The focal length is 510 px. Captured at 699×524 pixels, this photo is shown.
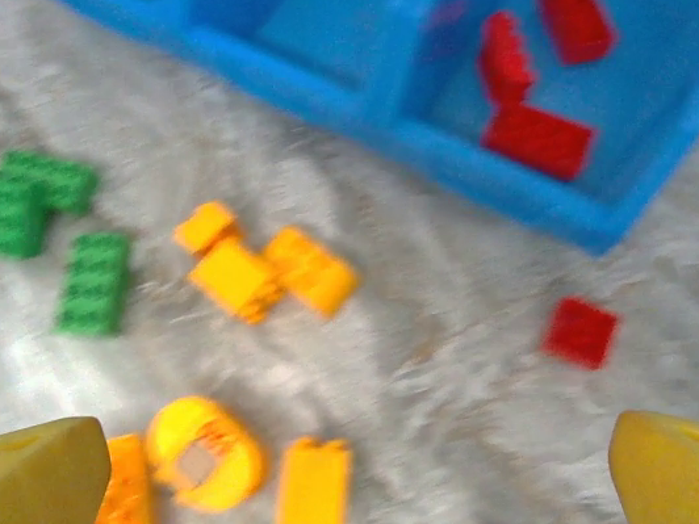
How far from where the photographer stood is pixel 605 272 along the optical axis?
320 mm

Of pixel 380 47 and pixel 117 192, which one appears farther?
pixel 117 192

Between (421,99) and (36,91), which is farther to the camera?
(36,91)

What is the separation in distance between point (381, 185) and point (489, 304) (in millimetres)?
106

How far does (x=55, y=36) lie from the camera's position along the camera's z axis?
0.409 m

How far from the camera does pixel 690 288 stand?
0.314 metres

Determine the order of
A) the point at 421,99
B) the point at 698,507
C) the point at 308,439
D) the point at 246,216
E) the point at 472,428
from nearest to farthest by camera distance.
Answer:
the point at 698,507 < the point at 308,439 < the point at 472,428 < the point at 421,99 < the point at 246,216

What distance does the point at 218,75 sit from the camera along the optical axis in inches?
13.87

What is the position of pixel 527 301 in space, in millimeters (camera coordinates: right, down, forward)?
(110, 24, 316)

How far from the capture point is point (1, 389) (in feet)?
1.036

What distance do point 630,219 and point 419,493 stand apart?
0.184 meters

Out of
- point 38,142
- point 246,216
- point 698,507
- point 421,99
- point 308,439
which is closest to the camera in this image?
point 698,507

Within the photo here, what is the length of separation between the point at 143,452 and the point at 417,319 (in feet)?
0.571

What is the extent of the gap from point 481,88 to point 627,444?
1.056 feet

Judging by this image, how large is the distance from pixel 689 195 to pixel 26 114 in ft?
1.567

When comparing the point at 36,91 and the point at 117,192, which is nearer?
the point at 117,192

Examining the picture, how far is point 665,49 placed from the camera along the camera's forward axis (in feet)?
1.191

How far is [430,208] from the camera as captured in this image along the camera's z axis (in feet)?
1.119

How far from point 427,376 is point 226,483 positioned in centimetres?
12.5

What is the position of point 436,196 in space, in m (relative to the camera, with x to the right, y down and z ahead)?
(0.059, -0.044, 0.344)

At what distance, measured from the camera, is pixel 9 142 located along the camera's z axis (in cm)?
37.7

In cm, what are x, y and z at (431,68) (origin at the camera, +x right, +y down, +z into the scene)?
(5.1, -11.9, 31.2)

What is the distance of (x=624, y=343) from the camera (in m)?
0.305
